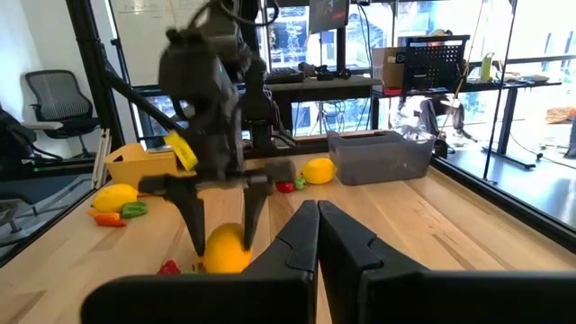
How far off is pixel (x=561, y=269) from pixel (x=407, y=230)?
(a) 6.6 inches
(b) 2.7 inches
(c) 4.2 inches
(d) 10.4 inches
a
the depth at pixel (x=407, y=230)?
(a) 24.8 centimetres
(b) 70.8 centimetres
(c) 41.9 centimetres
c
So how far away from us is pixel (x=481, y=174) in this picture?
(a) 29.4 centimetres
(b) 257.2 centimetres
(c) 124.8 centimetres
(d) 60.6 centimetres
b
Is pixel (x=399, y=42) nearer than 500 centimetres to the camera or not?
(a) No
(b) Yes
b
